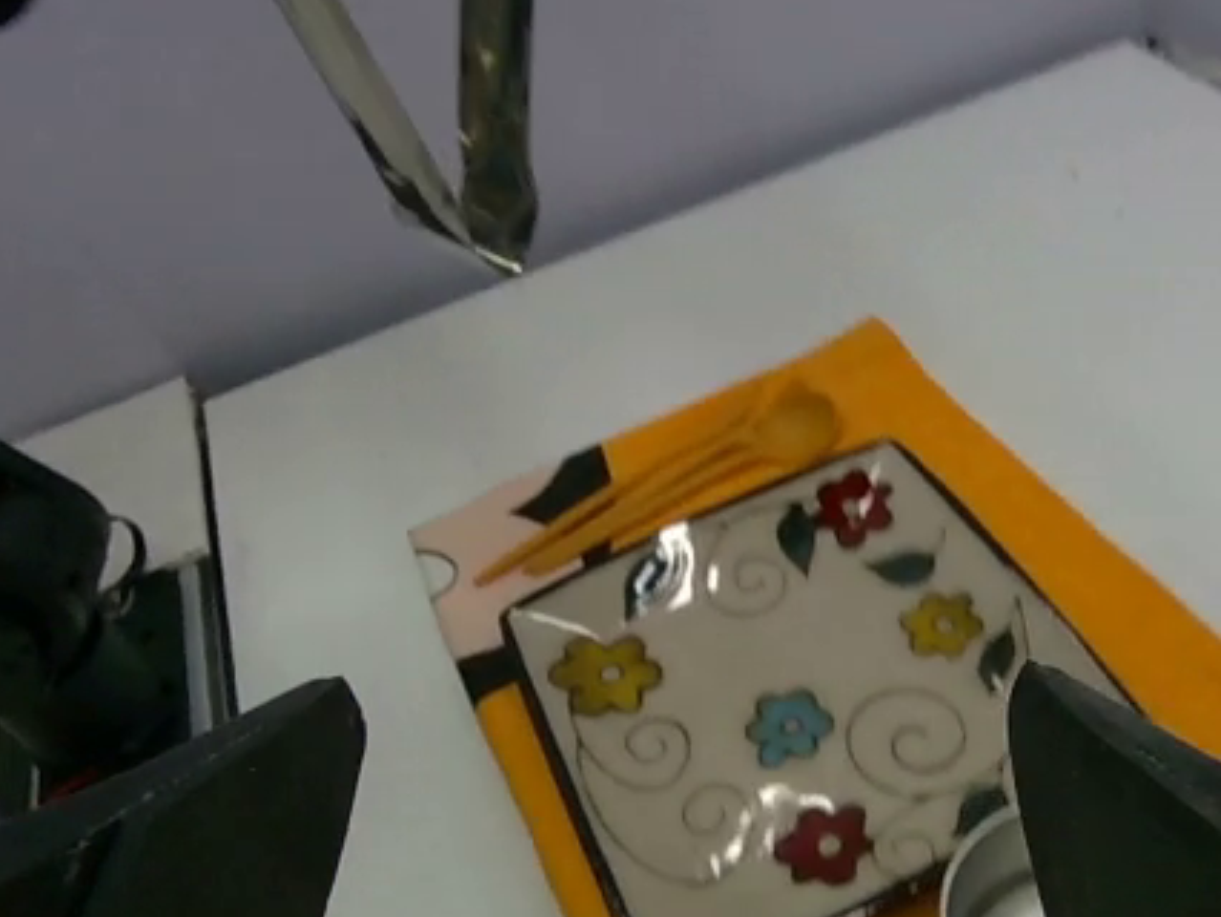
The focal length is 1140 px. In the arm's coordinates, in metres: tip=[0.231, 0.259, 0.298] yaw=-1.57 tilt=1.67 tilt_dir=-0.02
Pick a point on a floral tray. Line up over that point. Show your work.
Floral tray: pixel (763, 692)
Spot straight below the gripper: below the image
Offset right in the image ~ -0.021 m
Offset up in the image ~ 0.206 m
Image right, in the arm's axes = (cos(yaw), sin(yaw)) = (cos(-1.57), sin(-1.57)) = (0.001, -1.000)
Image up, in the arm's axes = (-sin(yaw), cos(yaw)) = (1.000, 0.001)
Move = offset right * image right + offset up * image up = -0.021 * (0.001, -1.000) + 0.206 * (1.000, 0.001) = (0.206, 0.021) m
Goal = tip + move = (0.231, 0.259) + (0.206, 0.021) = (0.437, 0.280) m
Distance to move = sqrt(0.206**2 + 0.021**2) = 0.207 m
Lined up before the move (within 0.02 m)? 0.207 >= 0.02, so no
